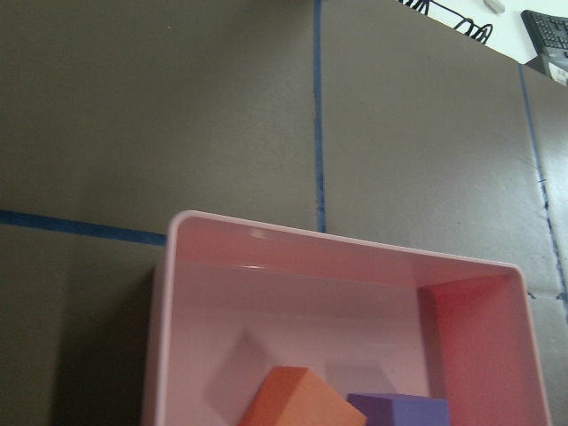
1. Not the pixel distance, the real one: how far is point (328, 256) from point (523, 259)?
1) 36.4 cm
2) 11.9 cm
3) 17.2 cm
4) 25.1 cm
1
2. How far does point (73, 176) lie from the point of view of this shot?
1) 57.2 cm
2) 18.6 cm
3) 10.6 cm
4) 32.7 cm
4
3. What's the range from the camera to point (48, 372)?
1) 28.2 cm
2) 51.8 cm
1
4. Next: point (244, 97) or point (186, 391), which is closer to the camera?
1) point (186, 391)
2) point (244, 97)
1
5. When you look at this picture and think about how far things are from the camera, which would you say is nearer, point (328, 256) or point (523, 259)?
1) point (328, 256)
2) point (523, 259)
1
6. What's the z-distance of point (16, 400) from the camera?
1) 27.0 cm
2) 5.6 cm
3) 12.3 cm
1
